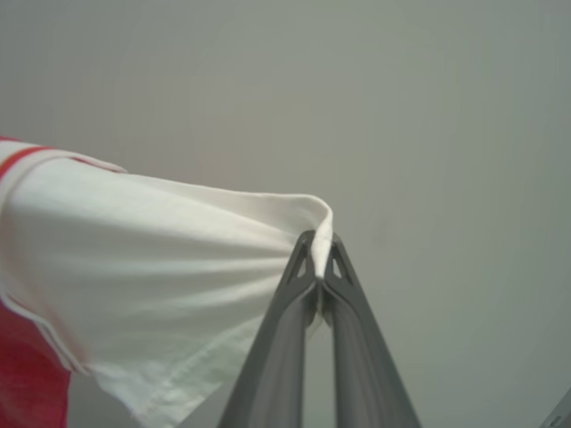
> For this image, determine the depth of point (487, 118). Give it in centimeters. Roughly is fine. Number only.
29
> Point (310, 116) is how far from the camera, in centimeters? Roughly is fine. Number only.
27
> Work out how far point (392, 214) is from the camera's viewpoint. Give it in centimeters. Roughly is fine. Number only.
29
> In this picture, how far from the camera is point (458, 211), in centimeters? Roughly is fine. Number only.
30
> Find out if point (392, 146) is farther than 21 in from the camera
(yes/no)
no
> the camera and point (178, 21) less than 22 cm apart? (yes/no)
no
